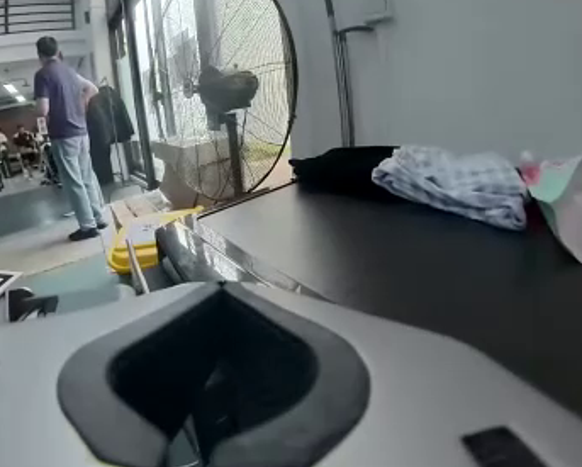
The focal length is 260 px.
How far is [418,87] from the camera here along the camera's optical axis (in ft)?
2.152

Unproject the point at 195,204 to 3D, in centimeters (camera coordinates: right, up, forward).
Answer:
(-52.4, 14.6, 135.9)

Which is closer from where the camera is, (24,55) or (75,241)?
(75,241)

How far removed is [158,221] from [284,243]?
0.892 meters

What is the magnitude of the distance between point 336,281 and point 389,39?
2.519ft

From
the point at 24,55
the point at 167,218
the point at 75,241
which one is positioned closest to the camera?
the point at 167,218

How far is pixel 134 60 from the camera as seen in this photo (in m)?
2.473

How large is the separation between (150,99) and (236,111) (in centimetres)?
269.8

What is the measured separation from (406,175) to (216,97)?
0.720 m

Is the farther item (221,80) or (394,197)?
(221,80)

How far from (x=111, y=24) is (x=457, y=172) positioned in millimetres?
5260

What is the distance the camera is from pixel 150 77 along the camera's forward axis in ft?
7.304

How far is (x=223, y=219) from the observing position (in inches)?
12.48

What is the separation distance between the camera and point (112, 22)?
2606 mm

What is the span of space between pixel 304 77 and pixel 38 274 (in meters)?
2.286

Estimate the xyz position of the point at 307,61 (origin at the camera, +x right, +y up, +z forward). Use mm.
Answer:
(92, 605, 800)

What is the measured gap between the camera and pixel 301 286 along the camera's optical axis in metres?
0.211

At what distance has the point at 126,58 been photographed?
277.2 cm

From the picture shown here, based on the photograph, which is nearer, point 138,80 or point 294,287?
point 294,287

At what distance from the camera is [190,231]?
0.288 metres

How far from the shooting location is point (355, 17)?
63.4 cm

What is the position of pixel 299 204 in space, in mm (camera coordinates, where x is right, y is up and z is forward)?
(12, 38, 354)

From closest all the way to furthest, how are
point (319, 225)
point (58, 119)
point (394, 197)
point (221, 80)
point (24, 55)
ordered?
1. point (319, 225)
2. point (394, 197)
3. point (221, 80)
4. point (58, 119)
5. point (24, 55)
